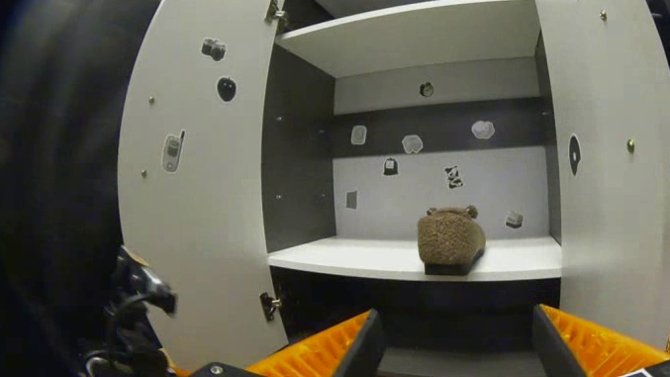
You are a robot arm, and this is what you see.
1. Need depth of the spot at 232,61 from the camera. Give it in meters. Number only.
0.444
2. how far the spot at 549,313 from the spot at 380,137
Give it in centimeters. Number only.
62.9
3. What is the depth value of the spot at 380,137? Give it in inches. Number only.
27.9
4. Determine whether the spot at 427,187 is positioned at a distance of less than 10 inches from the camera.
no
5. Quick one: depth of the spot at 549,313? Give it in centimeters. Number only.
11.4
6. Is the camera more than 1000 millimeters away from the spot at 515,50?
no
